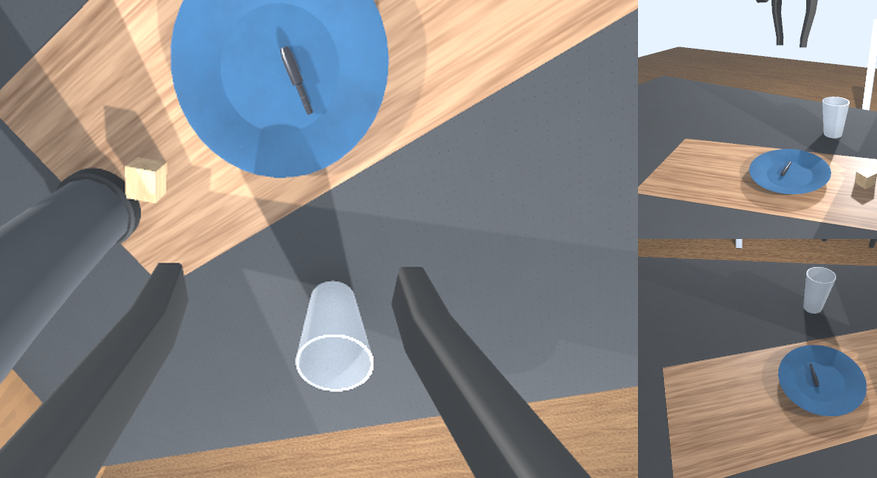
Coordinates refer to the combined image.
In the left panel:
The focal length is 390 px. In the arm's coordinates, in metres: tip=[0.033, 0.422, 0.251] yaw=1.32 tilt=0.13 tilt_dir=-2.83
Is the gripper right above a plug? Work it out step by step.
Plug: at (296, 75)
Where the gripper would land: (314, 104)
Error right in the picture ≈ -0.018 m
Error up in the picture ≈ 0.026 m
Picture right, in the arm's axes = (cos(yaw), sin(yaw)) = (cos(1.32), sin(1.32)) = (0.248, 0.969)
Picture up, in the arm's axes = (-sin(yaw), cos(yaw)) = (-0.969, 0.248)
Move = error right × picture right + error up × picture up = -0.018 × (0.248, 0.969) + 0.026 × (-0.969, 0.248) = (-0.030, -0.011) m
Goal = tip + move = (0.033, 0.422) + (-0.030, -0.011) = (0.003, 0.411) m
Distance to move = √((-0.030)² + (-0.011)²) = 0.032 m
Lined up (within 0.02 m)? 0.032 ≥ 0.02, so no
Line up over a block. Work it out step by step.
Block: at (145, 179)
Where the gripper would land: (314, 104)
Error right in the picture ≈ -0.168 m
Error up in the picture ≈ -0.072 m
Picture right, in the arm's axes = (cos(yaw), sin(yaw)) = (cos(1.32), sin(1.32)) = (0.248, 0.969)
Picture up, in the arm's axes = (-sin(yaw), cos(yaw)) = (-0.969, 0.248)
Move = error right × picture right + error up × picture up = -0.168 × (0.248, 0.969) + (-0.072) × (-0.969, 0.248) = (0.028, -0.181) m
Goal = tip + move = (0.033, 0.422) + (0.028, -0.181) = (0.061, 0.241) m
Distance to move = √(0.028² + (-0.181)²) = 0.183 m
Lined up before the move (within 0.02 m)? 0.183 ≥ 0.02, so no
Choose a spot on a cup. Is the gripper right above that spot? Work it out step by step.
Cup: at (334, 353)
Where the gripper would land: (314, 104)
Error right in the picture ≈ 0.034 m
Error up in the picture ≈ -0.263 m
Picture right, in the arm's axes = (cos(yaw), sin(yaw)) = (cos(1.32), sin(1.32)) = (0.248, 0.969)
Picture up, in the arm's axes = (-sin(yaw), cos(yaw)) = (-0.969, 0.248)
Move = error right × picture right + error up × picture up = 0.034 × (0.248, 0.969) + (-0.263) × (-0.969, 0.248) = (0.263, -0.032) m
Goal = tip + move = (0.033, 0.422) + (0.263, -0.032) = (0.296, 0.390) m
Distance to move = √(0.263² + (-0.032)²) = 0.265 m
Lined up (within 0.02 m)? 0.265 ≥ 0.02, so no
